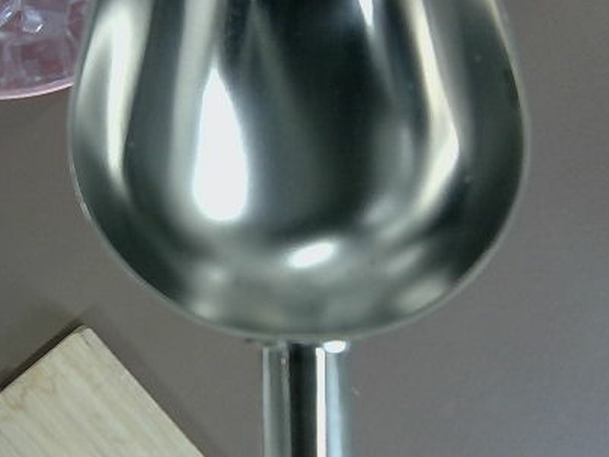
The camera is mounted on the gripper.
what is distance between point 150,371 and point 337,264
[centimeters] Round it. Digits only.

29

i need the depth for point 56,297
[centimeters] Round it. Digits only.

39

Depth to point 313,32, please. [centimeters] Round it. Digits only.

15

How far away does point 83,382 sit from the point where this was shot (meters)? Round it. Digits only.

0.38

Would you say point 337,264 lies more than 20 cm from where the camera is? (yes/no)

no

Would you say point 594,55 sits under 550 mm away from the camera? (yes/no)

yes

